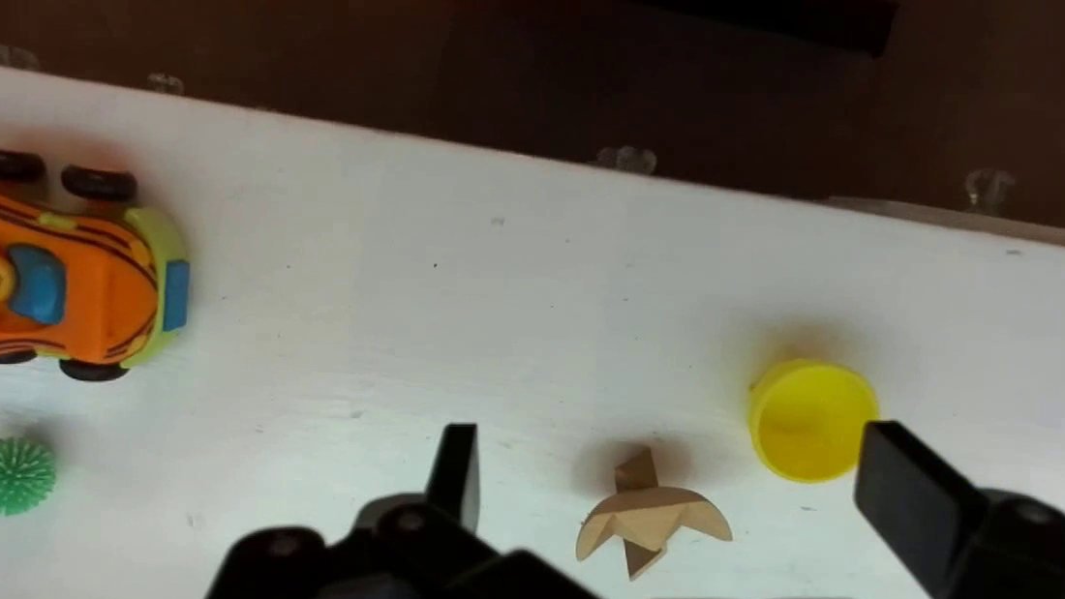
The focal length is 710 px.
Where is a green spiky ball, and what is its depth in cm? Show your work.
Position in the image: (10, 477)
Opposite edges: (8, 437), (8, 516)
Apparent span = 516 - 437 = 79 px
Actual span ~ 3.9 cm
Distance = focal length * actual span / apparent span = 710 * 3.9 / 79 = 35.1 cm
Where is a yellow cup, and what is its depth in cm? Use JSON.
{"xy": [812, 420], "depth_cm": 34.4}
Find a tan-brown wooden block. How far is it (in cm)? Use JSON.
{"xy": [637, 472], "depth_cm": 35.7}
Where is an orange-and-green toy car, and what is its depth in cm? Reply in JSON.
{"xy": [79, 281], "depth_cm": 29.4}
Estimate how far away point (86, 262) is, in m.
0.29
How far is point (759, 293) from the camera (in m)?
0.35
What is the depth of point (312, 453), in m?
0.38
